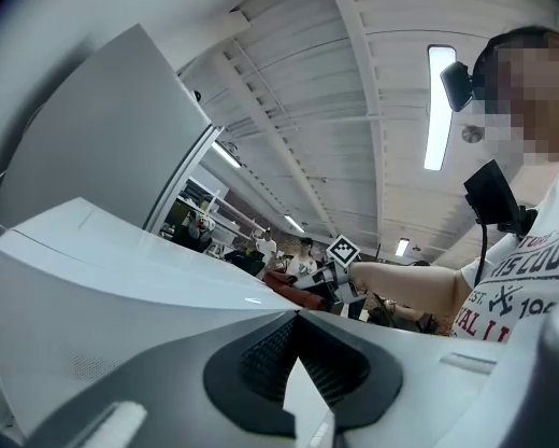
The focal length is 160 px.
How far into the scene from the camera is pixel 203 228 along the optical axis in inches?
74.79

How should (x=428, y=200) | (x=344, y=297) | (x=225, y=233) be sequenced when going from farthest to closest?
(x=225, y=233) → (x=428, y=200) → (x=344, y=297)

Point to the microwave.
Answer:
(111, 287)

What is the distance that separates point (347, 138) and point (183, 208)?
9.117ft

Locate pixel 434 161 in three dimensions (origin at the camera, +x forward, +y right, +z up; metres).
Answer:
(1.136, 1.487, 0.648)

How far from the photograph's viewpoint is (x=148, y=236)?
0.980ft

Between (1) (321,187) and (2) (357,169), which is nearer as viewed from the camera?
(2) (357,169)

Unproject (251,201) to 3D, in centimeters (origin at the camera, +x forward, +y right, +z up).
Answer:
(437.4, -77.1, 59.9)

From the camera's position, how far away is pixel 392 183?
225.2 centimetres

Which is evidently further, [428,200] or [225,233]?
[225,233]

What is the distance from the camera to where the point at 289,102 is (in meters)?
1.86

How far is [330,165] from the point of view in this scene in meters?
2.62

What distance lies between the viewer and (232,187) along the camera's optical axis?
4137 mm

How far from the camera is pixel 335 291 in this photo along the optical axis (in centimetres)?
36.3

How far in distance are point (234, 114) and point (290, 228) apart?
312.7 centimetres

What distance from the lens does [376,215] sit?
10.742 feet

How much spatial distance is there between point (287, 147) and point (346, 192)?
145.0 cm

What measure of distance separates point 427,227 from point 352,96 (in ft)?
9.96
